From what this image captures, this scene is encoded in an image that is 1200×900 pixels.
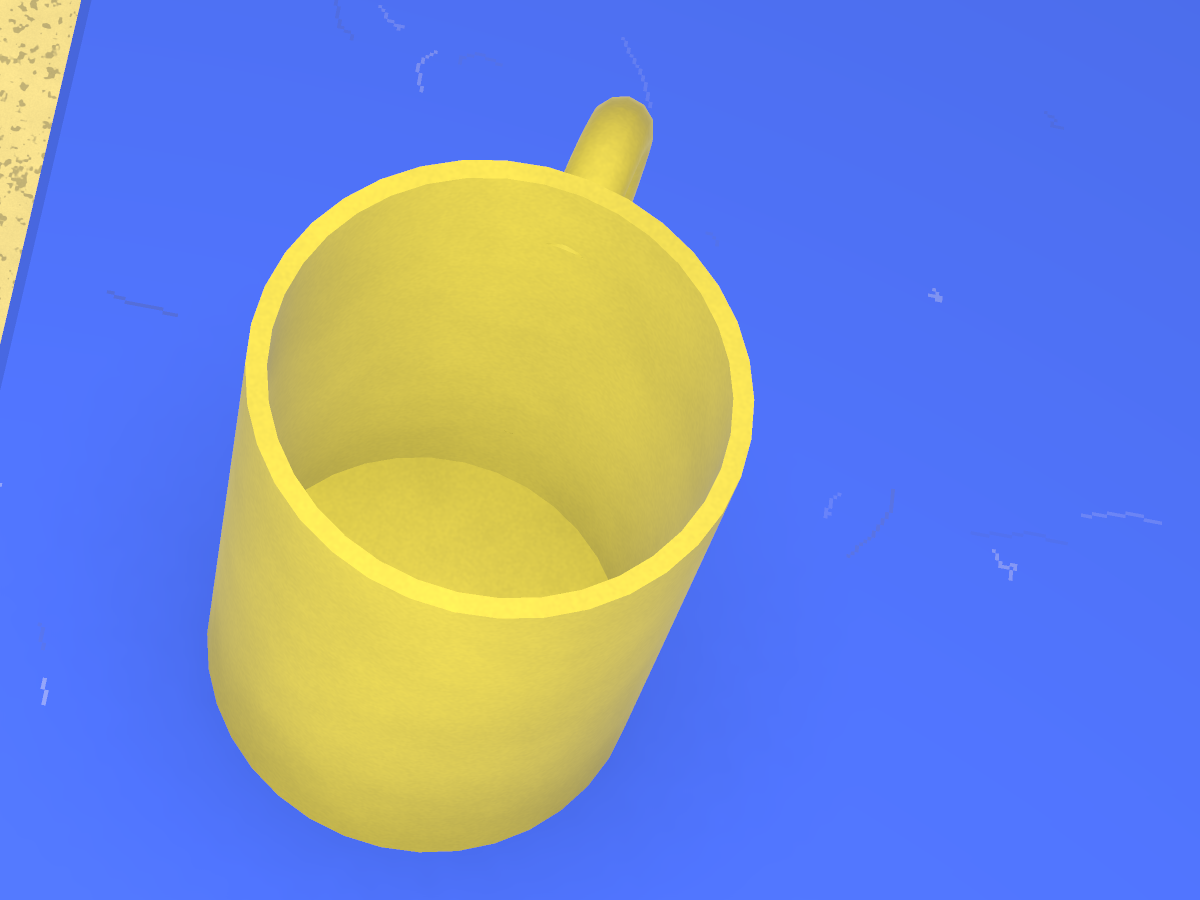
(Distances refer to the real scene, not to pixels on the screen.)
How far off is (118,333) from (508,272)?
0.09 meters

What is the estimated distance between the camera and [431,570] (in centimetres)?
55.1

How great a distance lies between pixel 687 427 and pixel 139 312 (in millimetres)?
119

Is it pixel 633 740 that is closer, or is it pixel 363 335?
pixel 363 335

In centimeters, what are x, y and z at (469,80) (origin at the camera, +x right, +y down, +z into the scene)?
(-2.4, -6.7, 59.8)

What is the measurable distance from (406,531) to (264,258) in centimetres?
5.8

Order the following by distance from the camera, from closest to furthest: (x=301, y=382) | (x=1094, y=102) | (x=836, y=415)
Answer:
(x=301, y=382), (x=836, y=415), (x=1094, y=102)

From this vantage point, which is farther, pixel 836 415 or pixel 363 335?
pixel 836 415

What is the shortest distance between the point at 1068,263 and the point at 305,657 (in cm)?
18.6

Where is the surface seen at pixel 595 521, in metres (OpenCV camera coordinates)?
(-0.001, 0.012, 0.550)

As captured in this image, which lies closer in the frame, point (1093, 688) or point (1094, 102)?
point (1093, 688)

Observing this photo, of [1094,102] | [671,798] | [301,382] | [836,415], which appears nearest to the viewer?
[301,382]

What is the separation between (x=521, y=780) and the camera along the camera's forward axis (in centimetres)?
51.0

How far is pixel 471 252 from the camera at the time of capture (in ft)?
1.63

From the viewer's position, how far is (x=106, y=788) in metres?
0.53

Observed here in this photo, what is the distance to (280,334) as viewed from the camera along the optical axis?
0.47 m

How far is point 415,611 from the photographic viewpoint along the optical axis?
0.45 metres

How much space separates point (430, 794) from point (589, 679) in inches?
1.74

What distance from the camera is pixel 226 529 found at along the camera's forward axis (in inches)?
19.56

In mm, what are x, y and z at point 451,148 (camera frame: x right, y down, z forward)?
(-26, -54, 591)

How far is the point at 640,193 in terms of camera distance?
0.59m

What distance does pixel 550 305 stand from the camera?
50.7 cm

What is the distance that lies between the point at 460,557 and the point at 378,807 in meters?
0.05
